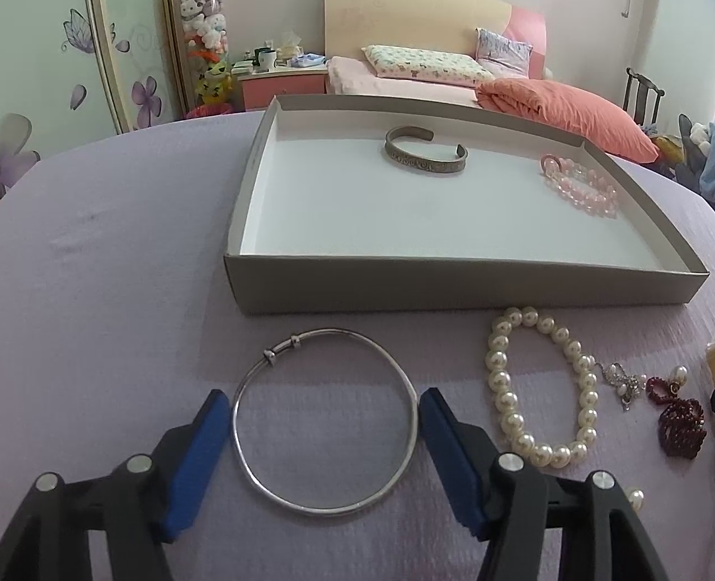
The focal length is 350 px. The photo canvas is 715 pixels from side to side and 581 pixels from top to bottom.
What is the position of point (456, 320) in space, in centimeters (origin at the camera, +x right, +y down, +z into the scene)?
(4.6, 1.3, 15.4)

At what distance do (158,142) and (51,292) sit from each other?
0.647 ft

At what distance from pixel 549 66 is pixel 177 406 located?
2.898m

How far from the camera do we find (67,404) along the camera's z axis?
0.107 metres

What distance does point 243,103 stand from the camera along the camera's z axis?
1644 millimetres

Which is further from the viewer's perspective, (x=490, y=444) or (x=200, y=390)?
(x=200, y=390)

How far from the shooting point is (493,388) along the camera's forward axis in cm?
12.9

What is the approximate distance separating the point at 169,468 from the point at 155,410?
62 millimetres

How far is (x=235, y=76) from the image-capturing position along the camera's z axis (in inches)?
61.06

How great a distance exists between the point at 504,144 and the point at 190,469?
1.127ft

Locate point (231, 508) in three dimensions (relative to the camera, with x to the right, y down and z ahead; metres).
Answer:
(-0.041, 0.074, 0.094)

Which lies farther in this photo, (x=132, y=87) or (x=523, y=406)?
(x=132, y=87)

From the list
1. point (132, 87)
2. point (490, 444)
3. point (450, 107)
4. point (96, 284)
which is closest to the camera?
point (490, 444)

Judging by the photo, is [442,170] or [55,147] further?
[55,147]

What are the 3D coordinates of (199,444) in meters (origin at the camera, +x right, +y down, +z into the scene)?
(-0.041, 0.041, 0.077)

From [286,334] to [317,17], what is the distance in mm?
2149

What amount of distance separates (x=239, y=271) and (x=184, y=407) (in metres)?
0.058

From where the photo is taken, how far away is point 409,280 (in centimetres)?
13.6

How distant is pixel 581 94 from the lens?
101.7cm

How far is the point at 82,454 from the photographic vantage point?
3.70 inches

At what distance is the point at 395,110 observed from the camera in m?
0.276

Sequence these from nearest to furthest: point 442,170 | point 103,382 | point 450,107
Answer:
point 103,382
point 442,170
point 450,107

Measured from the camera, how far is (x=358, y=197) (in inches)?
8.34
